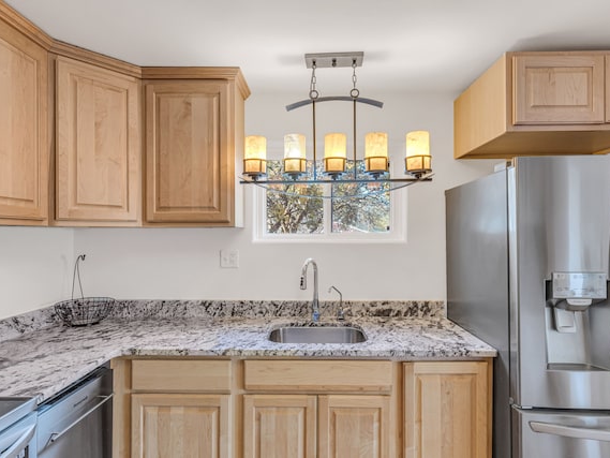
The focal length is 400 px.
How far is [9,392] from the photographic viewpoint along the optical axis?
1307mm

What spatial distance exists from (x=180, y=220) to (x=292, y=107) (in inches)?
32.2

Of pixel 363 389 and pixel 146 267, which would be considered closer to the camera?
pixel 363 389

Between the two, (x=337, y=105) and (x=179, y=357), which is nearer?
(x=179, y=357)

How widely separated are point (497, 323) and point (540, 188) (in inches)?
23.4

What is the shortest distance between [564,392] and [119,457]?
1868 mm

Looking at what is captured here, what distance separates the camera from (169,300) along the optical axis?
2446 millimetres

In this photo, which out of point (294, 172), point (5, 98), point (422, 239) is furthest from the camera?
point (422, 239)

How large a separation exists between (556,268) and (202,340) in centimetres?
154

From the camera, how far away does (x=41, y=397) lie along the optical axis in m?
1.29

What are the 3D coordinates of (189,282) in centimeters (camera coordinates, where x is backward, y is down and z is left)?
(-246, 33, 70)

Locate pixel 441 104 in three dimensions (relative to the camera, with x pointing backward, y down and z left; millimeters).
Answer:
(-2424, -759, -833)

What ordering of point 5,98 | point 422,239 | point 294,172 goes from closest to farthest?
1. point 5,98
2. point 294,172
3. point 422,239

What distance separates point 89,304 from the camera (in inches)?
91.2

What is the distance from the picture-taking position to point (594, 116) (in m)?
1.75

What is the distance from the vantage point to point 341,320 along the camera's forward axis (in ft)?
7.60

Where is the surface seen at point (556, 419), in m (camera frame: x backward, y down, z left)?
(-1.50, 0.73, -0.96)

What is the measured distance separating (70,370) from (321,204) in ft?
5.16

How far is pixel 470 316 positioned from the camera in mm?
2006

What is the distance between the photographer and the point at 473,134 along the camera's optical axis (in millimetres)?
2147

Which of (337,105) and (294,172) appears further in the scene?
(337,105)

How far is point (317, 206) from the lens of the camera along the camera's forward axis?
254 cm

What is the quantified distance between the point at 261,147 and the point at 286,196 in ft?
1.78
